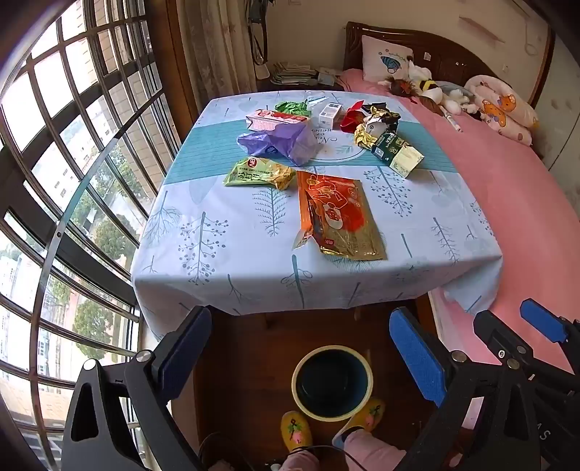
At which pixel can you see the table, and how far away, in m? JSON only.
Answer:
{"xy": [254, 261], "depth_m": 0.294}

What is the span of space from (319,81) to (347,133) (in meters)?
0.961

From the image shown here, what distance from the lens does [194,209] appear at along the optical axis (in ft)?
1.124

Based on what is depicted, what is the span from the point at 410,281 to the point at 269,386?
0.720m

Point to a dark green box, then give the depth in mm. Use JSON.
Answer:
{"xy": [397, 154], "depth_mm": 360}

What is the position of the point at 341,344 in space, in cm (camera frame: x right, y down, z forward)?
(17.4, 39.3, 84.4)

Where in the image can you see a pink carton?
[277,120]

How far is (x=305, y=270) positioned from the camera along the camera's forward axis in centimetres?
28.6

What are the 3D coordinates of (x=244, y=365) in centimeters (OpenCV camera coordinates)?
(-22.3, 47.3, 79.5)

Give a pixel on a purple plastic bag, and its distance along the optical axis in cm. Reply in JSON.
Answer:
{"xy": [279, 141], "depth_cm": 36.4}

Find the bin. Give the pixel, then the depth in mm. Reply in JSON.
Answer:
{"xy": [332, 384], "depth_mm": 748}

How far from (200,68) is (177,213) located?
0.885 meters

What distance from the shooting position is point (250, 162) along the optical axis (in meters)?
0.368

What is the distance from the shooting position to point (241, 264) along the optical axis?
0.956ft

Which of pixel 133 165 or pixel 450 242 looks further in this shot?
pixel 133 165

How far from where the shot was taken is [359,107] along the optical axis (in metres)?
0.422

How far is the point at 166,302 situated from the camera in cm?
33.5

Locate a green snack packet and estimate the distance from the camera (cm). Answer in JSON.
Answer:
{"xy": [259, 174], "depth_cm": 37.2}

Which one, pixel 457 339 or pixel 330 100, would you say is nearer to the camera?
pixel 457 339

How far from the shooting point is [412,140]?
46.1 centimetres

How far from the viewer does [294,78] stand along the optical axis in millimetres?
1065

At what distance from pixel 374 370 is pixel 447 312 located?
41.0 cm

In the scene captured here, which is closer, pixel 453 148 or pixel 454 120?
pixel 453 148
